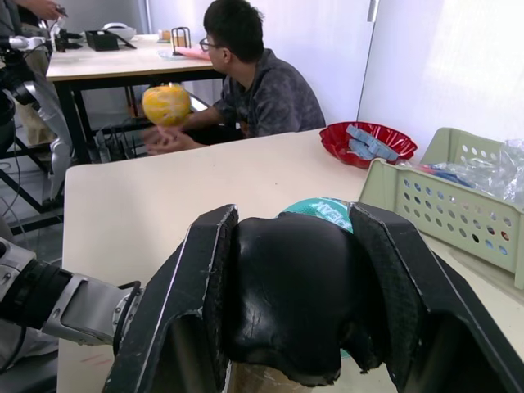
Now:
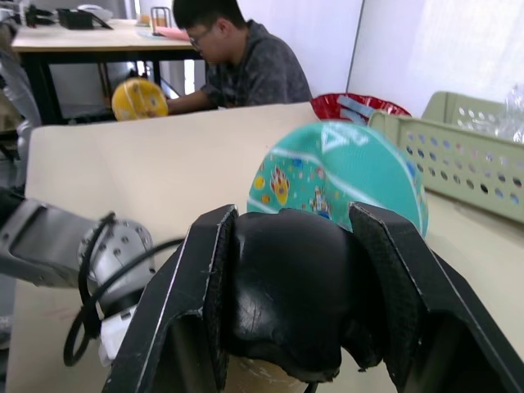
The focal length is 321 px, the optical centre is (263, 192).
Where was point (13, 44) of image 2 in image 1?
[47, 74]
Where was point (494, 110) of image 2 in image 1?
[496, 149]
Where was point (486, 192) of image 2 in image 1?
[477, 242]
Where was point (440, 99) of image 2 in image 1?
[444, 135]
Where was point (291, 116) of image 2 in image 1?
[302, 147]
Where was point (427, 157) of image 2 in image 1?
[423, 204]
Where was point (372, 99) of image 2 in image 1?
[381, 128]
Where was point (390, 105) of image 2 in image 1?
[398, 135]
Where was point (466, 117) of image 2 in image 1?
[469, 154]
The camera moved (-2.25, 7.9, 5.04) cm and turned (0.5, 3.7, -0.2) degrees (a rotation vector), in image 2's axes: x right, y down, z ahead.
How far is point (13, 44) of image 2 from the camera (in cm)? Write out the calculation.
Match in image 1: (47, 74)
Lens distortion: too large to triangulate
Depth by eye ≈ 115.5 cm
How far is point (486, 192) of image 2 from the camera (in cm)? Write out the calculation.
Match in image 1: (477, 242)
Lens distortion: small
With the camera's turn undone = (477, 242) rotated by (-0.5, -3.7, 0.2) degrees = (448, 244)
Parallax in y = 244 - 192 = 52 px
Pixels from centre = 244 - 192 = 52 px
Depth = (focal length · move down - pixels from centre · move ahead) / parallax = (321 · 7.9 - 52 · 5.04) / 52 = (2535.9 - 262.08) / 52 = 2273.82 / 52 = 43.7 cm
